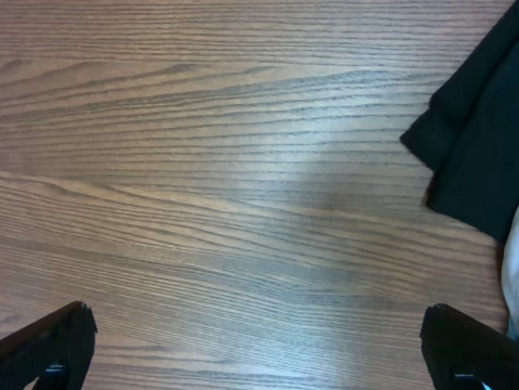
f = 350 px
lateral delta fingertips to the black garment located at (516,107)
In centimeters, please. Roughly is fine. right by 19cm
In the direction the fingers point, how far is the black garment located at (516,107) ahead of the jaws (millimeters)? 184mm
